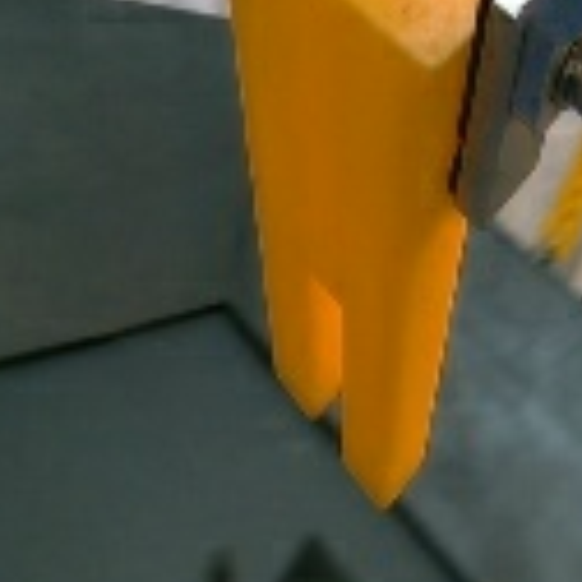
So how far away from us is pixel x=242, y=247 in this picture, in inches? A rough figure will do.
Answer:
Looks like 27 inches.
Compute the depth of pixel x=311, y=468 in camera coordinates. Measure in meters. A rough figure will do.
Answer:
Somewhere near 0.57 meters.
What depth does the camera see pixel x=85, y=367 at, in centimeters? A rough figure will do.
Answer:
55 centimeters.
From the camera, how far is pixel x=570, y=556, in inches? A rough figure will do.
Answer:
I'd estimate 21 inches.
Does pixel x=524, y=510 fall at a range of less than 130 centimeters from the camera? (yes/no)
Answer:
Yes
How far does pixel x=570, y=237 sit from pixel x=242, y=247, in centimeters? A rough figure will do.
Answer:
That's roughly 31 centimeters.
